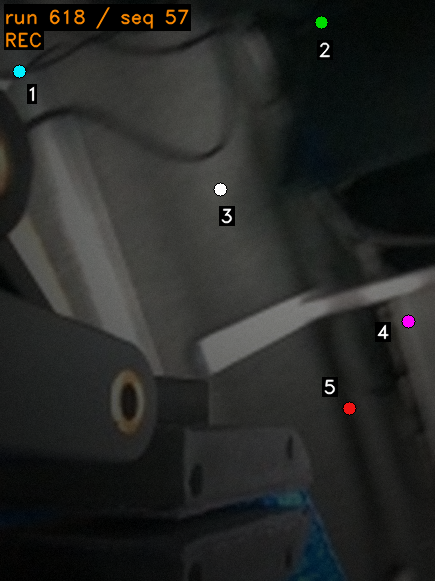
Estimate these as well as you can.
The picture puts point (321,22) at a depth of 1.83m.
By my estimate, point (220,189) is 1.60m from the camera.
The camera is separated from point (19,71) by 1.28m.
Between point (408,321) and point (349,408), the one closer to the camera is point (408,321).
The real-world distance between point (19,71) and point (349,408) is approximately 1.02m.
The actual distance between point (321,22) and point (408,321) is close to 0.73m.
